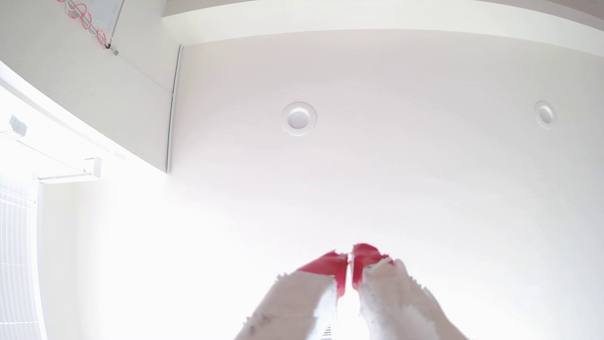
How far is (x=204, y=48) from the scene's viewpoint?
5.116 feet

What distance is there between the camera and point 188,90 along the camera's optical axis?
151.3 cm

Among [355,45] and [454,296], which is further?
[355,45]

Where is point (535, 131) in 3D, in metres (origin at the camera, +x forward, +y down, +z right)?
(1.353, -0.193, 0.897)

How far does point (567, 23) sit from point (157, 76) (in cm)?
183.6

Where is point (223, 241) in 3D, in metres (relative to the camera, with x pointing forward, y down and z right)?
(1.359, 0.230, -0.340)

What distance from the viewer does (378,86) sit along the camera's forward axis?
4.733 feet

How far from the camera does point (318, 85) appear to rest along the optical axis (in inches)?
57.69

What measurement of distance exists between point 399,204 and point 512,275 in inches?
20.91

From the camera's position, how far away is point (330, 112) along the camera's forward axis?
1436mm

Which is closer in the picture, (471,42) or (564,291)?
(564,291)

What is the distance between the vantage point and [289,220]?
1.36m

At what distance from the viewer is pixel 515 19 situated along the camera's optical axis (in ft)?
4.45

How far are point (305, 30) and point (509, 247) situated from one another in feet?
3.91

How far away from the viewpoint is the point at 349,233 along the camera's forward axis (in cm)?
132.8

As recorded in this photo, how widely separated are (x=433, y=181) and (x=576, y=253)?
29.19 inches

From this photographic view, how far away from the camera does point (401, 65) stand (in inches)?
57.45

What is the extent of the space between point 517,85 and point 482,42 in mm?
244

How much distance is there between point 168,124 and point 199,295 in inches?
26.88

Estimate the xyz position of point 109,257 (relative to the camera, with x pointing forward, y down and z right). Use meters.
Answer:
(1.381, 0.334, -0.876)
